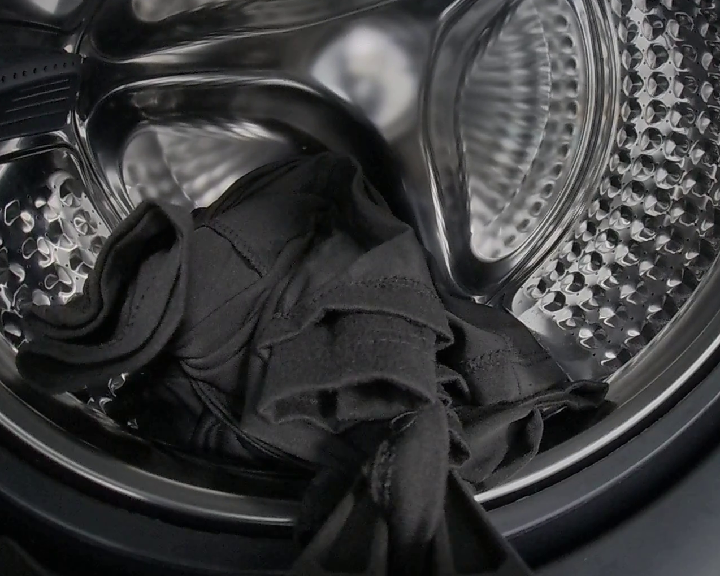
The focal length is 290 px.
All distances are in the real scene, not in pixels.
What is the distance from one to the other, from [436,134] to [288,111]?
12.0 centimetres

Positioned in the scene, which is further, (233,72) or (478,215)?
(478,215)

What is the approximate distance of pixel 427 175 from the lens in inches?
9.18

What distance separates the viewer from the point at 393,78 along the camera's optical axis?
19.4cm

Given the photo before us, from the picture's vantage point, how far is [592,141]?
232mm

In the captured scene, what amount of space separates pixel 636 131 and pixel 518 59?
0.446 ft

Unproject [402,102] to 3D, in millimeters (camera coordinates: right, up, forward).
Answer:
(29, 143, 204)

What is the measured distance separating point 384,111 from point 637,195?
244mm

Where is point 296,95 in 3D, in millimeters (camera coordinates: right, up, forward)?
(-52, 149, 207)

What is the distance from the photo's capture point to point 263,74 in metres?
0.195

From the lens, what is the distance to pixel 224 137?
0.762 feet

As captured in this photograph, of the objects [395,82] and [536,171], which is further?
[536,171]

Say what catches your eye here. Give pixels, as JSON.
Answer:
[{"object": "steel drum", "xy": [674, 134]}, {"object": "black garment", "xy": [312, 328]}]

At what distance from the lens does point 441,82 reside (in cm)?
19.9

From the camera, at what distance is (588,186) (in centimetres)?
24.4

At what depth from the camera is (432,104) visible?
208 millimetres

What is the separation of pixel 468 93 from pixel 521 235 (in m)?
0.151
